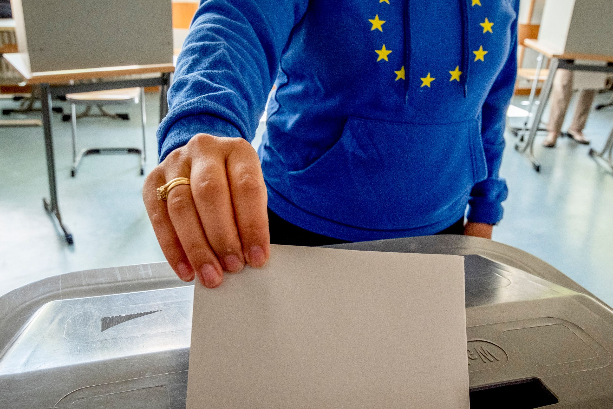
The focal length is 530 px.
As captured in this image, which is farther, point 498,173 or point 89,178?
point 89,178

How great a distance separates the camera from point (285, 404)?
417 millimetres

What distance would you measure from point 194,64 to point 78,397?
0.34m

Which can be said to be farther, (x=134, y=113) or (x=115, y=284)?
(x=134, y=113)

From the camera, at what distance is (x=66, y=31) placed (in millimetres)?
2316

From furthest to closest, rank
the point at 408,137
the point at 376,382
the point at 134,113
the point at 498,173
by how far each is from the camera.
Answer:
1. the point at 134,113
2. the point at 498,173
3. the point at 408,137
4. the point at 376,382

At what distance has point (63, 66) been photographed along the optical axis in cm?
237

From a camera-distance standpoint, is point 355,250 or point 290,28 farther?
point 290,28

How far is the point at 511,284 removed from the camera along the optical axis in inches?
26.7

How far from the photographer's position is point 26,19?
224 cm

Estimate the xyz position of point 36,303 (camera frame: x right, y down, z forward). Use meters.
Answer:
(-0.30, 0.11, 0.63)

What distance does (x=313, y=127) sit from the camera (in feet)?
2.83

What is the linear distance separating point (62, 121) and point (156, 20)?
2303 mm

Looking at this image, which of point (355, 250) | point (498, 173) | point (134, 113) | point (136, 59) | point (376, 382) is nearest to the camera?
point (376, 382)

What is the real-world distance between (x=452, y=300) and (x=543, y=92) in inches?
144

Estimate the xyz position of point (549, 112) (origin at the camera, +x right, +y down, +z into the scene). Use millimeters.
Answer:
(2208, -831, 4694)

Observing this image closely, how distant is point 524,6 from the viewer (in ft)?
18.6

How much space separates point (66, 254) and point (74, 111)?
1.54 m

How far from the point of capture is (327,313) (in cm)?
43

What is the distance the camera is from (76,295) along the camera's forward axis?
653 mm

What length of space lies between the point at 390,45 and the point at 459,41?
133mm

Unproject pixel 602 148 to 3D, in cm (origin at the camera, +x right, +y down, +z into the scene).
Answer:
(236, -44, 410)

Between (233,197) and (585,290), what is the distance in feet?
1.67
